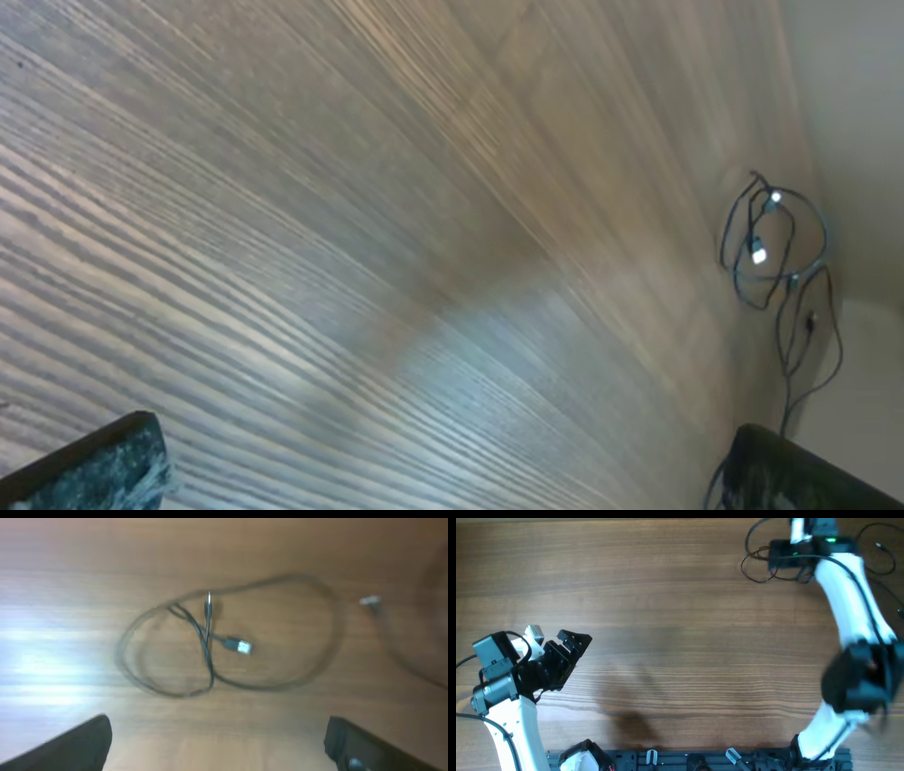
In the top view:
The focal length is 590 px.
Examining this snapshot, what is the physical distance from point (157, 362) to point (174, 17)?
0.133m

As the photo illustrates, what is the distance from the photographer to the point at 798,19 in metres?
0.593

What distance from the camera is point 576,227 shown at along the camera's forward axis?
16.24 inches

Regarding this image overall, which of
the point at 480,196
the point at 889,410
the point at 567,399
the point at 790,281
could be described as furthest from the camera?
the point at 889,410

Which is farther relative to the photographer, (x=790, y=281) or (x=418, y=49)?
(x=790, y=281)

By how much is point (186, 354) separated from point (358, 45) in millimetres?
153

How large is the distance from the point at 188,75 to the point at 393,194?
11.1 centimetres

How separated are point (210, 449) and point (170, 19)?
0.582ft

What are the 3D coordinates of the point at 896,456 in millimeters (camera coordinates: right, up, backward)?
(680, -308, -892)

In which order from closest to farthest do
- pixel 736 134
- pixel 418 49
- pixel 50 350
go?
1. pixel 50 350
2. pixel 418 49
3. pixel 736 134

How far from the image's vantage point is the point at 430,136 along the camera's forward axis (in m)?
0.304

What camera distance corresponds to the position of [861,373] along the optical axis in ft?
3.186

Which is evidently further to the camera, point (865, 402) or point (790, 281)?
point (865, 402)

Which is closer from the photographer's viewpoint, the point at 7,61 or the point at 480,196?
the point at 7,61

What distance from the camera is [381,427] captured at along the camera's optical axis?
32.6cm

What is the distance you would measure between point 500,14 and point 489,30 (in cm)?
1.2

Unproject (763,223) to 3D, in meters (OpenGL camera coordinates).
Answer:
(0.360, 0.037, -0.671)

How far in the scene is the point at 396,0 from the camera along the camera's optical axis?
27.3 cm

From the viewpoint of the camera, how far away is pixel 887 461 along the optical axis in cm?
89.5

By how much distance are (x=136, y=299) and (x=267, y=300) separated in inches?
2.14

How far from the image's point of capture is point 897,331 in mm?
971

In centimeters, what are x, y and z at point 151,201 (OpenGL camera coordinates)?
(-11.3, 2.0, -21.9)

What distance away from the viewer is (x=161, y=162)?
218 mm
